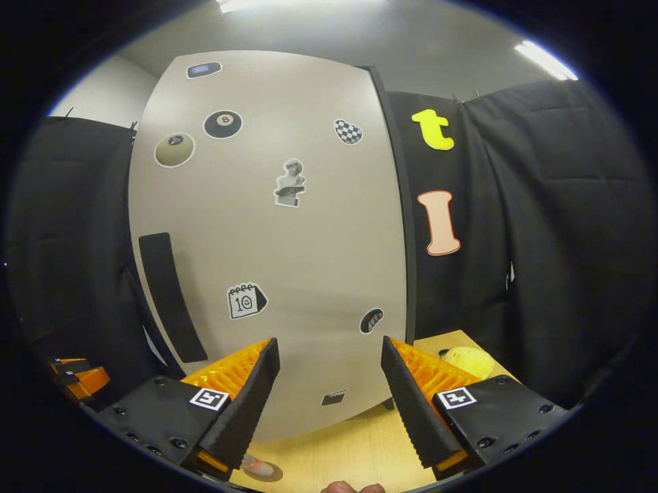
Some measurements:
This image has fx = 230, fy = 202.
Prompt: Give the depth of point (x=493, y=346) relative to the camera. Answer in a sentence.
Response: Point (x=493, y=346) appears at a camera distance of 0.752 m.

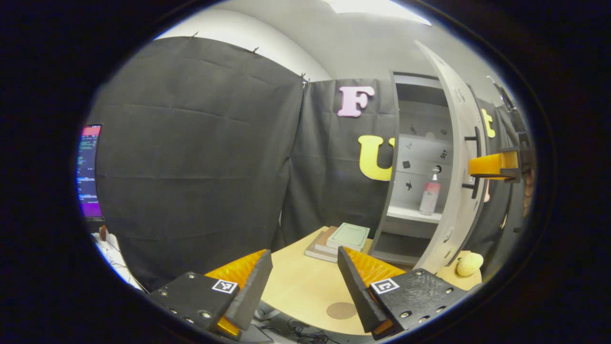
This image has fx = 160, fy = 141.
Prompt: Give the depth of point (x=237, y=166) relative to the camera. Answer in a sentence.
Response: Point (x=237, y=166) appears at a camera distance of 0.889 m.

